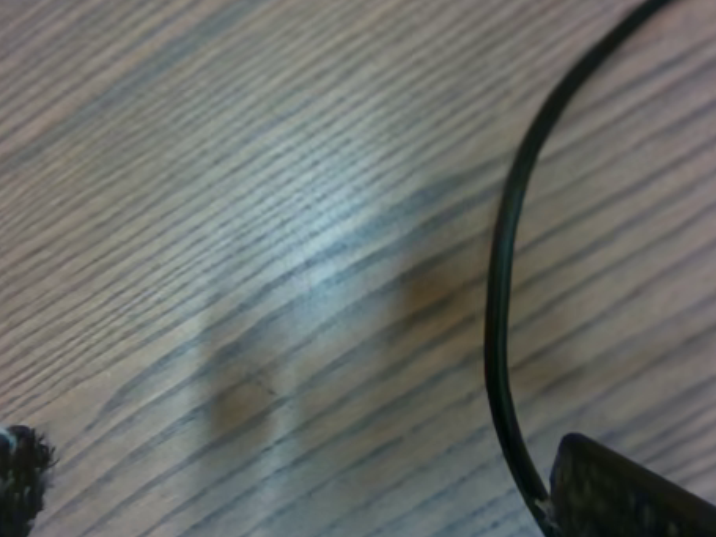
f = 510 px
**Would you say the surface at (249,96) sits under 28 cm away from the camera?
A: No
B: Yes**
B

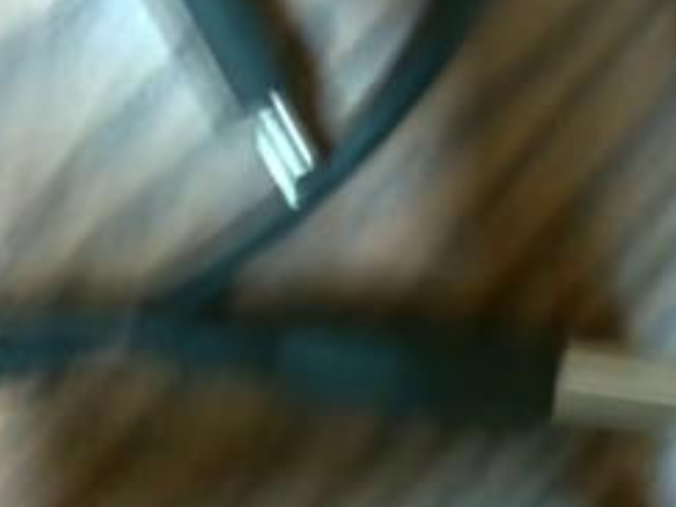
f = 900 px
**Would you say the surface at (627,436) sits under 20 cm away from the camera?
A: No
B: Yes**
B

